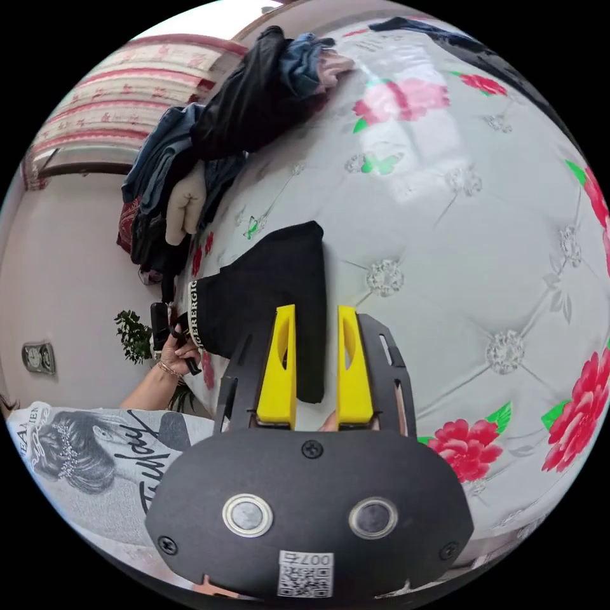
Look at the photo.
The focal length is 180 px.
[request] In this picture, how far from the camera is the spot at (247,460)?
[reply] 1.6 inches
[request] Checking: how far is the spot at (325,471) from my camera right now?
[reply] 1.5 inches
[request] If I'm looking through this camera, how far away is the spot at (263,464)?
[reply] 1.6 inches
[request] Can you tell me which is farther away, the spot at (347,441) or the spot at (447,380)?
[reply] The spot at (447,380)
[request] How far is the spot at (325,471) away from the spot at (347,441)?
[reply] 0.5 inches
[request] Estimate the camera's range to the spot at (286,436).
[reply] 1.9 inches
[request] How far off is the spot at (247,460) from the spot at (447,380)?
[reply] 5.3 inches
